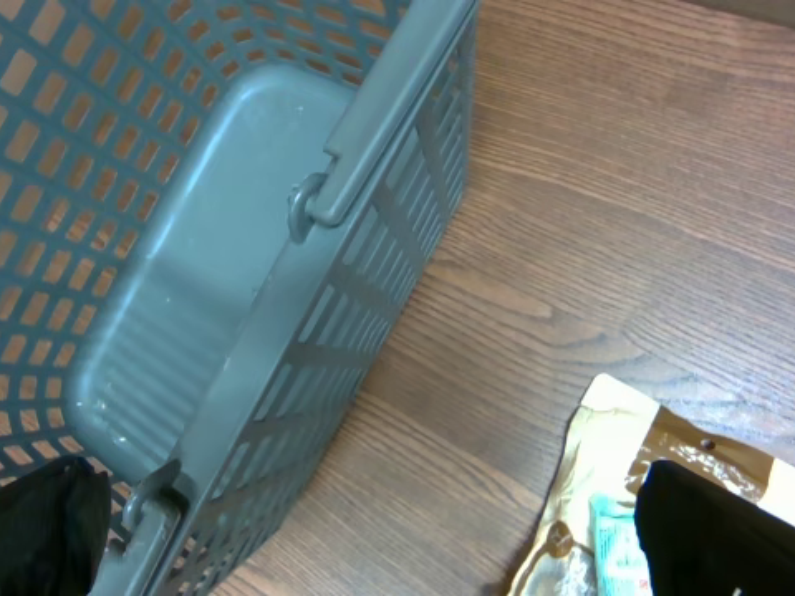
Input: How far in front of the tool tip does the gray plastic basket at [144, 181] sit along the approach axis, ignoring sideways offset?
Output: About 36.3 centimetres
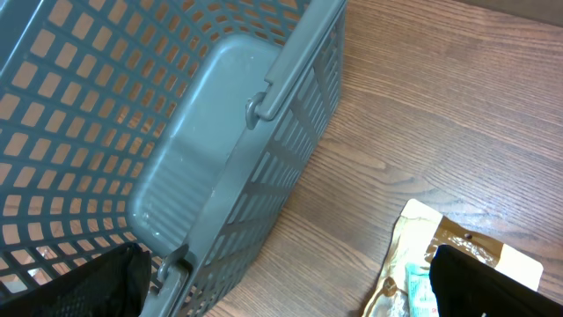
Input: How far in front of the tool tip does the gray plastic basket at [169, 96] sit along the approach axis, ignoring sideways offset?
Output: About 36.2 centimetres
